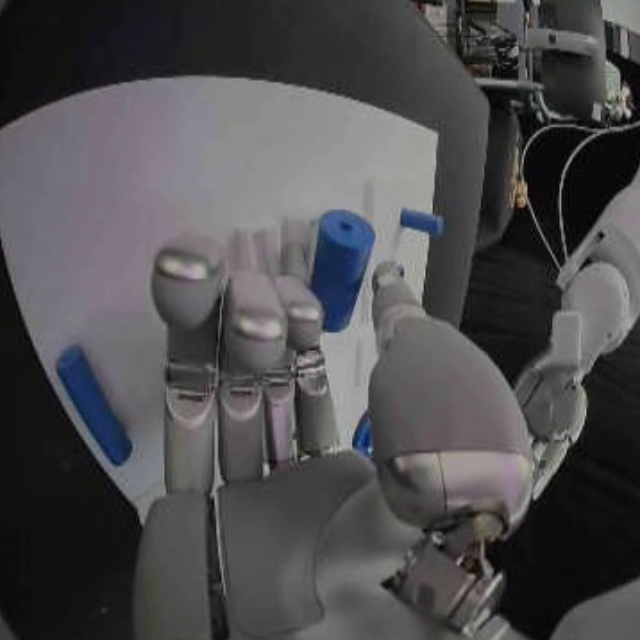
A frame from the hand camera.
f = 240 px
Can you estimate how wide the blue peg seen at (340,265) actually is (centimetres)? -> 2.9 centimeters
